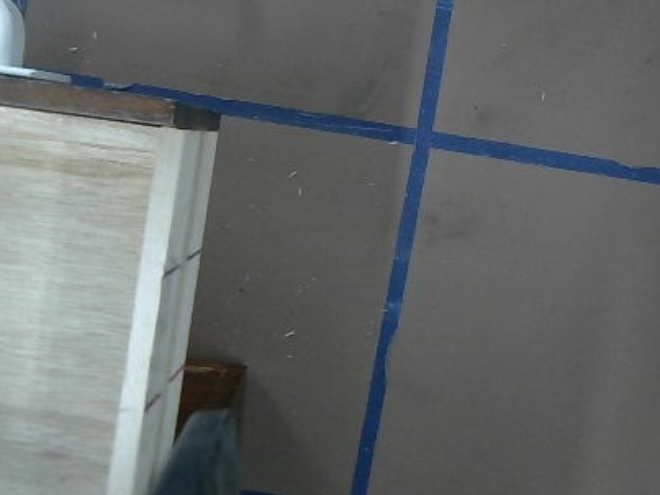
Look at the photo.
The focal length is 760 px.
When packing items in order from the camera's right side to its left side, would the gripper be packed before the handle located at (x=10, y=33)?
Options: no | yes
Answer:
yes
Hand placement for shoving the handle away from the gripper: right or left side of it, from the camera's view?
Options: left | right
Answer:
right
